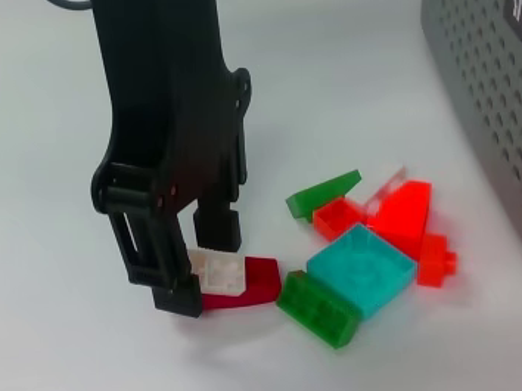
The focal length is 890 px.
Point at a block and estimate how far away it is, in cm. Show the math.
Pixel: (364, 269)
Opposite edges: (332, 244), (395, 295)
Size in pixels = √((395 − 332)² + (295 − 244)²) = 81 px
Real size ≈ 3.3 cm
Depth = focal length × real size ÷ size in pixels = 890 × 3.3 ÷ 81 = 36.3 cm
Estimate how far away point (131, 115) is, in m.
0.305
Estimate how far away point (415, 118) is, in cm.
43.3
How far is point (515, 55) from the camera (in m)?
0.329
